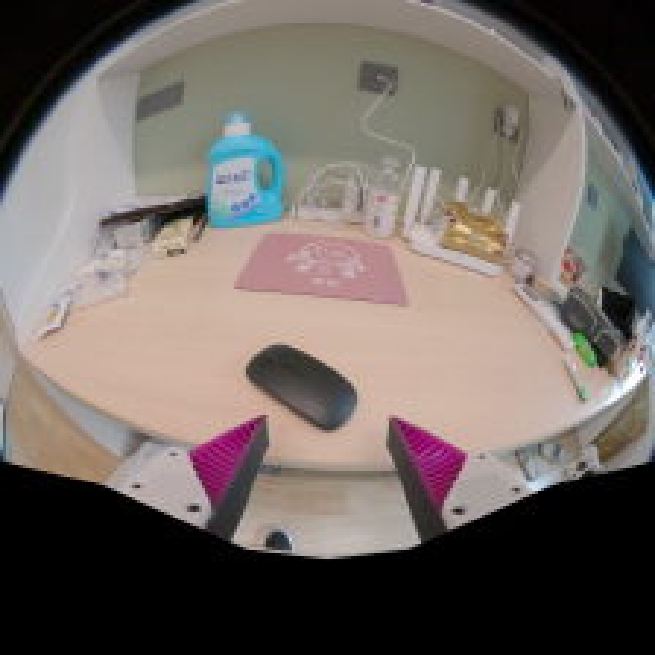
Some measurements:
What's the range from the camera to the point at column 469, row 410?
23.7 centimeters

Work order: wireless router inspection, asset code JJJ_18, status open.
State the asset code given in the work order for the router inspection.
The asset code for the router inspection is JJJ_18.

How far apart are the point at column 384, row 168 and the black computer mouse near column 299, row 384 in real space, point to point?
44.8 centimeters

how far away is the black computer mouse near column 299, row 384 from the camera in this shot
22.5 centimeters

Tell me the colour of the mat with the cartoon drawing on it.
Dusty pink

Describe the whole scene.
A gripper with two jaws faces a light wooden surface with a computer mouse near the front and a flat mat with a white cartoon drawing behind it. Along the back are a detergent bottle, a clear bottle, white cables and a router with several antennas. Assorted small items are cluttered at the left and right sides.

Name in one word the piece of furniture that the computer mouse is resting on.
Desk

